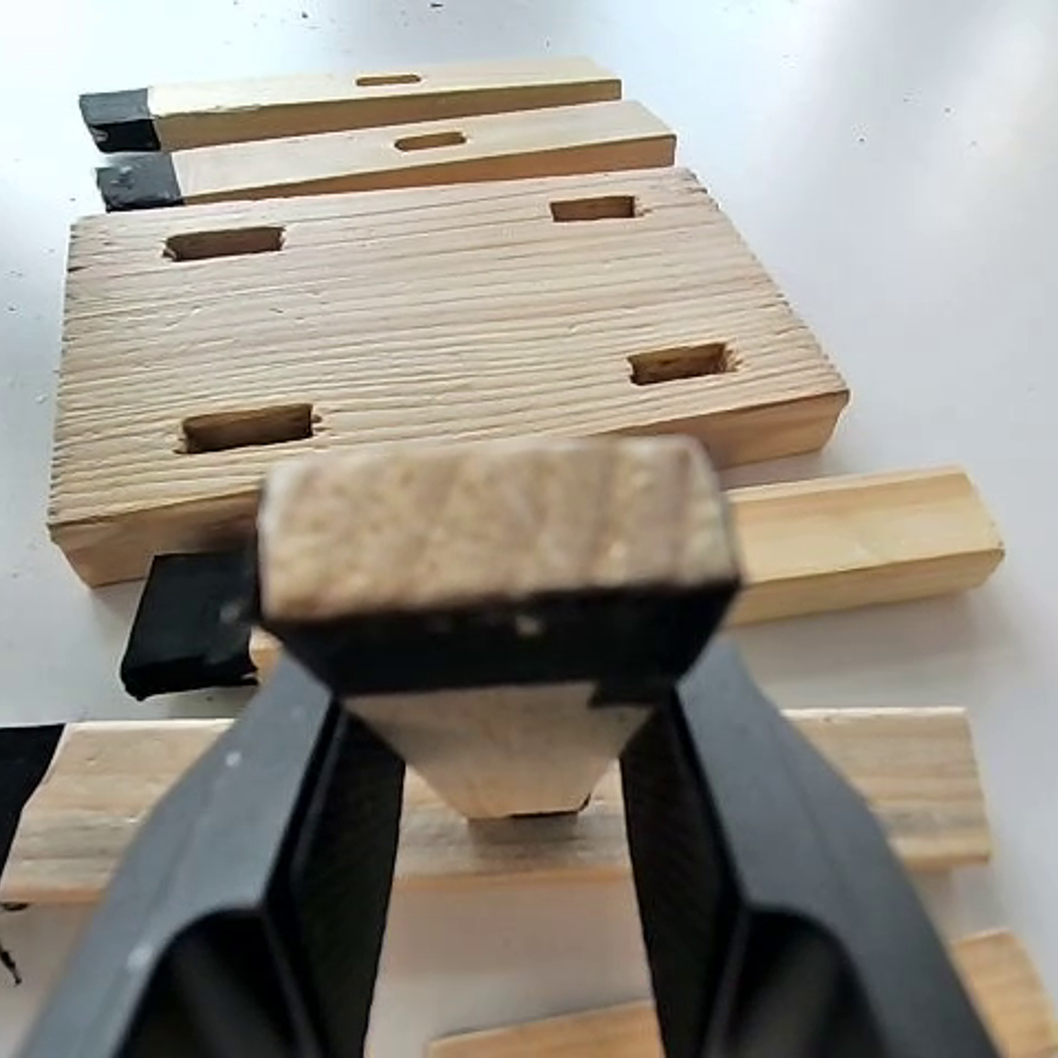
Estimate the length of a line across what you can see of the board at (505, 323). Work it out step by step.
True size ≈ 22.3 cm
Edge pixels: (58, 408), (766, 274)
Size in pixels = √((766 − 58)² + (408 − 274)²) = 721 px
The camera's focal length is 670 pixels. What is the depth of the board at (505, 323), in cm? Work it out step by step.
Depth = focal length × true size / size in pixels = 670 × 22.3 / 721 = 20.7 cm
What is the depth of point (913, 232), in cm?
29.1
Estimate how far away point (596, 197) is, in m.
0.25
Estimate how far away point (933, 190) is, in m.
0.31
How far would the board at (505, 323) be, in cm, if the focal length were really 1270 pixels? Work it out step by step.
Depth = focal length × true size / size in pixels = 1270 × 22.3 / 721 = 39.3 cm
